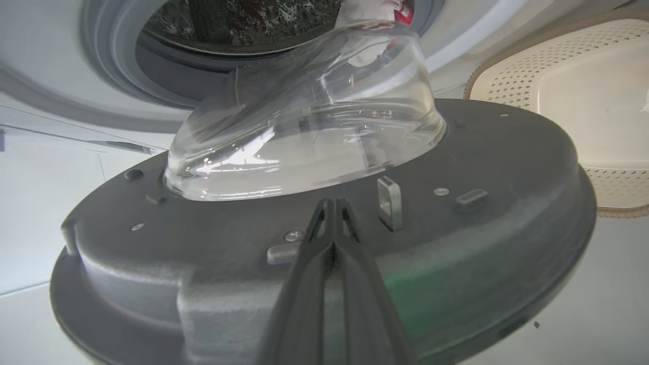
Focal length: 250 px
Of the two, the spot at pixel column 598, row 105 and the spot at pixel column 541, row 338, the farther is the spot at pixel column 541, row 338.
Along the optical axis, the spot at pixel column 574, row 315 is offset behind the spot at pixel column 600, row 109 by 7.6 centimetres.
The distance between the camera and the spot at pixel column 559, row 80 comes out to 32.7 centimetres.
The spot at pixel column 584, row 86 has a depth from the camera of 31.4 centimetres.
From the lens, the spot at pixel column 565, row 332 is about 41.8 centimetres away.
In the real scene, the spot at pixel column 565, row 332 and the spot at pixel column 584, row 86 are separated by 41.1 centimetres, point to point.
